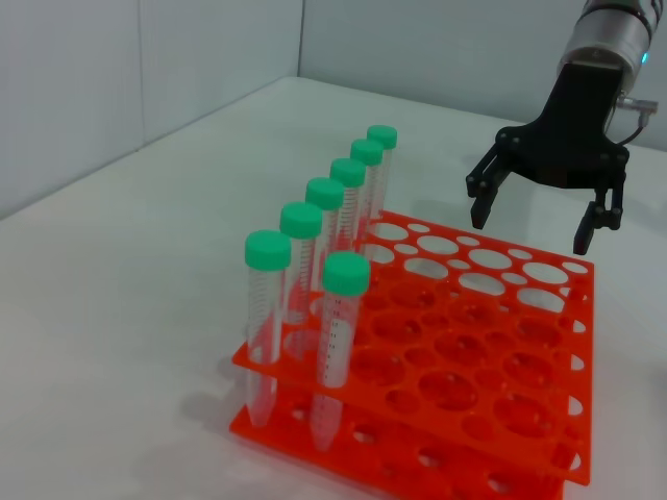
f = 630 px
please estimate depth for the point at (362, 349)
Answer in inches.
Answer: 12.9 in.
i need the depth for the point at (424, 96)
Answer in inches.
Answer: 36.0 in.
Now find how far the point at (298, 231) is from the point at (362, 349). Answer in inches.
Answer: 2.8 in.
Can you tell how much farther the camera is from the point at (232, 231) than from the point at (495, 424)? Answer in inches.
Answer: 9.4 in.
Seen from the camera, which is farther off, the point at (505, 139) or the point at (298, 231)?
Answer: The point at (505, 139).
